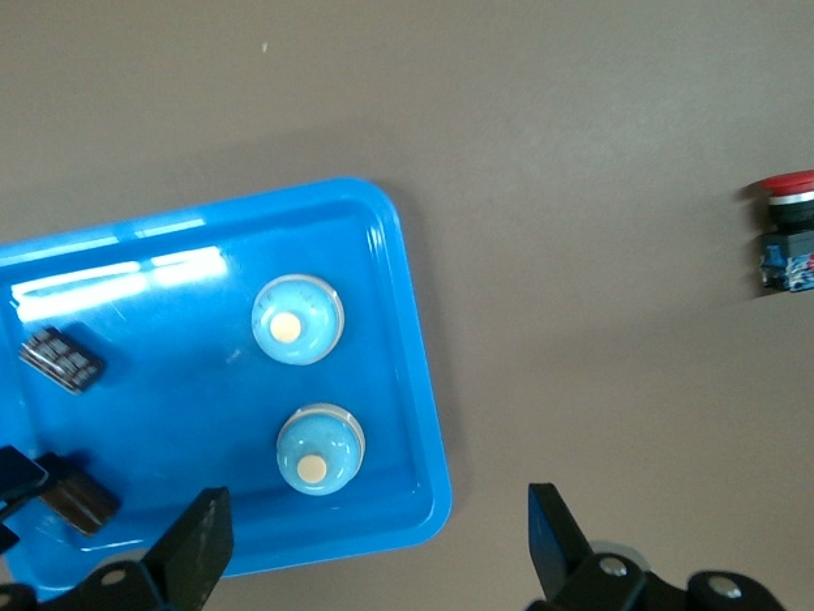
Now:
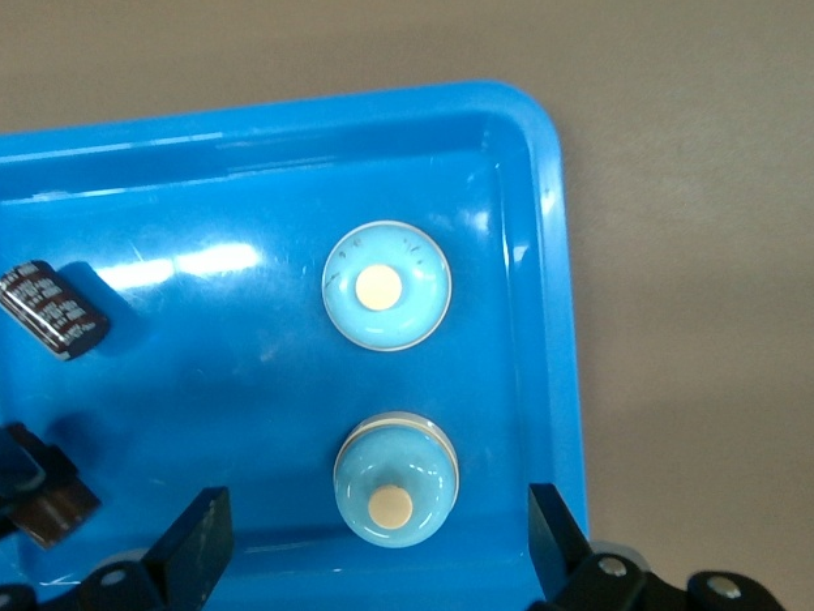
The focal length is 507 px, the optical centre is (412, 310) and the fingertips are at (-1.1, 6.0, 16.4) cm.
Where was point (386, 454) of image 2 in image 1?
[309, 434]
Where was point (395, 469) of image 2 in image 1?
[315, 443]
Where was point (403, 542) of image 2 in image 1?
[326, 490]
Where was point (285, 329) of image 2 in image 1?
[232, 356]
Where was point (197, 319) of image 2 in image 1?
[169, 355]
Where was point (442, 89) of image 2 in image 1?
[314, 186]
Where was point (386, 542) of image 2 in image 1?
[314, 491]
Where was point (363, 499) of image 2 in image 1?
[294, 465]
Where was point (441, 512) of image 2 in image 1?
[351, 467]
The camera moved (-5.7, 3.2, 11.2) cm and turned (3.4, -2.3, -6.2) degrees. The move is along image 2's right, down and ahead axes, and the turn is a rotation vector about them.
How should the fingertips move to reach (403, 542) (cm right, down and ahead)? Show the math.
In image 1: (326, 490)
Lens distortion: small
Without the rotation = (326, 490) rotated by (-3.4, 2.3, 6.2) degrees = (324, 514)
Disparity in x = 324 - 403 = -79 px
Pixels from centre = 324 - 412 = -88 px
Depth = (focal length * move right - pixels from centre * move ahead) / disparity = (507 * (-5.7) - (-88) * 11.2) / (-79) = (-2889.9 - (-985.6)) / (-79) = -1904.3 / (-79) = 24.1 cm
Right of the camera = (x - centre x) * depth / focal length = (403 - 412) * 24.1 / 507 = -0.4 cm
Down from the camera = (y - centre y) * depth / focal length = (542 - 310) * 24.1 / 507 = 11.0 cm
Offset = (right, down, depth) - fingertips = (-0.4, 11.0, 24.1) - (-1.1, 6.0, 16.4) = (0.7, 5.0, 7.7) cm
Between the fingers? no
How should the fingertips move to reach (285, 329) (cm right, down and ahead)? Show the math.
In image 1: (232, 356)
Lens distortion: small
Without the rotation = (232, 356) rotated by (-3.4, 2.3, 6.2) degrees = (248, 367)
Disparity in y = 367 - 329 = 38 px
Pixels from centre = 367 - 310 = 57 px
Depth = (focal length * move down - pixels from centre * move ahead) / disparity = (507 * 3.2 - 57 * 11.2) / 38 = (1622.4 - 638.4) / 38 = 984 / 38 = 25.9 cm
Right of the camera = (x - centre x) * depth / focal length = (285 - 412) * 25.9 / 507 = -6.5 cm
Down from the camera = (y - centre y) * depth / focal length = (329 - 310) * 25.9 / 507 = 1.0 cm
Offset = (right, down, depth) - fingertips = (-6.5, 1.0, 25.9) - (-1.1, 6.0, 16.4) = (-5.4, -5.0, 9.5) cm
Between the fingers? no
